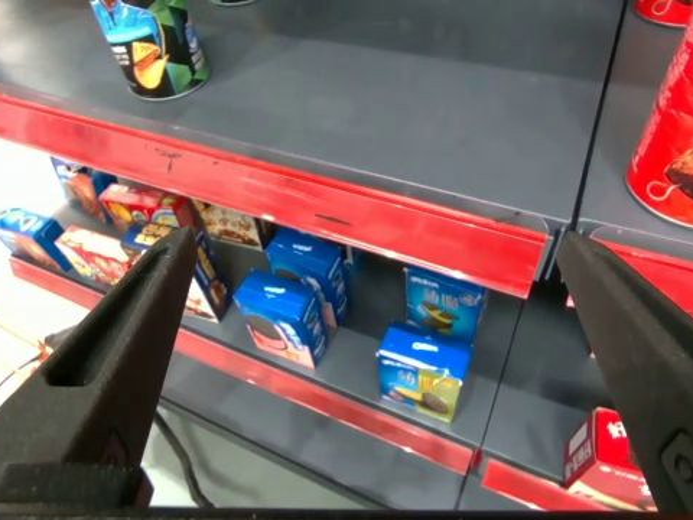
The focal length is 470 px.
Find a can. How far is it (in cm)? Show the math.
Pixel: (145, 26)
Endpoints: (114, 55), (193, 28)
Size in pixels = √((193 − 114)² + (55 − 28)²) = 83 px
Real size ≈ 6.1 cm
Distance = focal length × real size / size in pixels = 470 × 6.1 / 83 = 34.5 cm
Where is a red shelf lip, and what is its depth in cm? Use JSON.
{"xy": [425, 233], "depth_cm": 28.5}
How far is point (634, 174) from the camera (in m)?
0.253
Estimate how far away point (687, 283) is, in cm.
23.4
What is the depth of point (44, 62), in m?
0.431
